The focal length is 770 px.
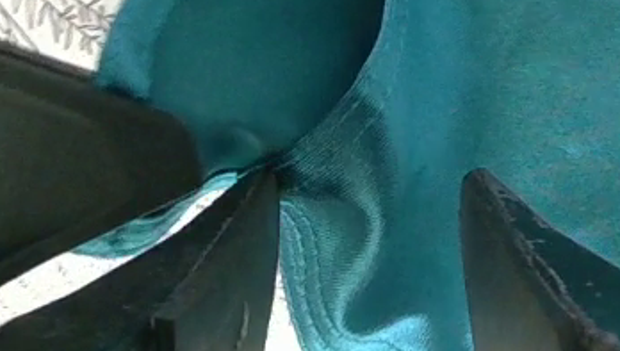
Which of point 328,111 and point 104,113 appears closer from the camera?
point 104,113

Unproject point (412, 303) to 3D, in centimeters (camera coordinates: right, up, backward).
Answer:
(2.1, -2.6, -16.1)

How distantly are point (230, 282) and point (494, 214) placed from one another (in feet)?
0.13

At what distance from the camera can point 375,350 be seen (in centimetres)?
16.7

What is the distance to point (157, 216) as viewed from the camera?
0.14 m

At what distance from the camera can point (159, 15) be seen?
0.389 ft

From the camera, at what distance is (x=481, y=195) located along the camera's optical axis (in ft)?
0.41

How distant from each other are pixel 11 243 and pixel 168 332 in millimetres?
54

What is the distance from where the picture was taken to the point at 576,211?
155mm

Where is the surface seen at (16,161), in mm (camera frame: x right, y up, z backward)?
(-43, 2, -118)

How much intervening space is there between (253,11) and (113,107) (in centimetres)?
2.8

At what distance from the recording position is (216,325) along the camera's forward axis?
0.305 feet

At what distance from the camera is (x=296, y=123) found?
14.4cm

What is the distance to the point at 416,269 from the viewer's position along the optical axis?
15.9cm

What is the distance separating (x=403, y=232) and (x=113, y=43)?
6.9 cm

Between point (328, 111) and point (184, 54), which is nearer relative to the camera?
point (184, 54)

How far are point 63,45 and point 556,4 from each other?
120mm

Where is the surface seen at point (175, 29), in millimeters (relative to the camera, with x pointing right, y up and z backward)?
(-21, 23, -121)

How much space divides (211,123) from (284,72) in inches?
0.67

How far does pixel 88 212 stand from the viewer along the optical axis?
125mm

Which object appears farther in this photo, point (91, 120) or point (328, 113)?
point (328, 113)
